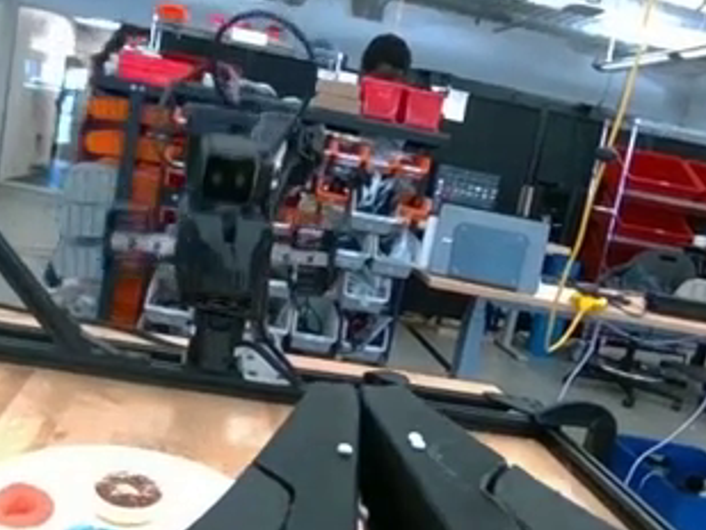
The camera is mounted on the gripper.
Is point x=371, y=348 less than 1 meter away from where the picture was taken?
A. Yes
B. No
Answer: B.
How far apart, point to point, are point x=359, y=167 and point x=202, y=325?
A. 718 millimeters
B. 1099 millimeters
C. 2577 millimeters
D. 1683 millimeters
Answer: D.
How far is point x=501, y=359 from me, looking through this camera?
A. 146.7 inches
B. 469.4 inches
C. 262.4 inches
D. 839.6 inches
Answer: A.
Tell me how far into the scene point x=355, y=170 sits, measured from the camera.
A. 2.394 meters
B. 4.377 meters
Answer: A.
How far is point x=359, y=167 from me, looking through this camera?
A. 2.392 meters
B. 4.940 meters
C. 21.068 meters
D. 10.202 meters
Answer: A.
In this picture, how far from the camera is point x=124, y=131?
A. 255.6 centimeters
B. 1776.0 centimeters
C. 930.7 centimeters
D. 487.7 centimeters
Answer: A.
